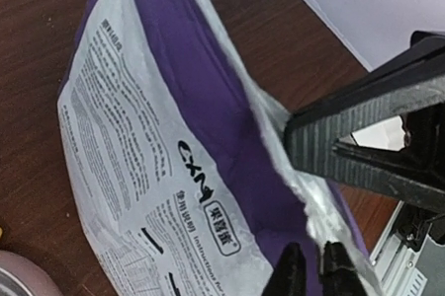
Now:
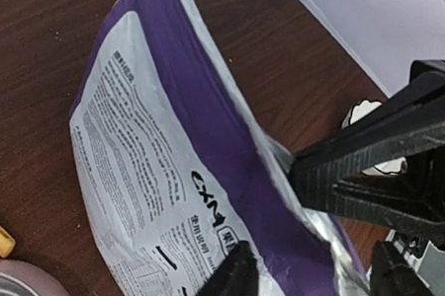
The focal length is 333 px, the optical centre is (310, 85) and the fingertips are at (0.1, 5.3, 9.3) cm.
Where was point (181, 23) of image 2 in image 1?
out of view
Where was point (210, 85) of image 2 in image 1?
[200, 41]
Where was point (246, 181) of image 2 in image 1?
[237, 148]
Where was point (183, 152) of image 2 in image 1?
[170, 121]
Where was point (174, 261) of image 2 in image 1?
[160, 244]
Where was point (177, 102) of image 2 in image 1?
[165, 66]
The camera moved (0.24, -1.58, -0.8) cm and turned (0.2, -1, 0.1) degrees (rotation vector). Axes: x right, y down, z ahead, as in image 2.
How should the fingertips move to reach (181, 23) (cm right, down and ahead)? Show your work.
In image 1: out of view, so can't triangulate
Estimated depth ≈ 12.4 cm
Right of the camera ≈ -5.1 cm
Down from the camera ≈ -2.5 cm
Offset = (right, down, depth) - fingertips = (-5.1, -2.5, 12.4) - (0.1, 5.3, 9.3) = (-5.2, -7.8, 3.1) cm
Between the fingers? no
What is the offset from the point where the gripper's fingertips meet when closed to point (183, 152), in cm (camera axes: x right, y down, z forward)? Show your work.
In image 1: (170, 121)
Lens distortion: too large to triangulate
Estimated depth ≈ 13.1 cm
Right of the camera ≈ -5.4 cm
Down from the camera ≈ 2.8 cm
Offset = (right, down, depth) - fingertips = (-5.4, 2.8, 13.1) - (0.1, 5.3, 9.3) = (-5.5, -2.5, 3.8) cm
Between the fingers? no
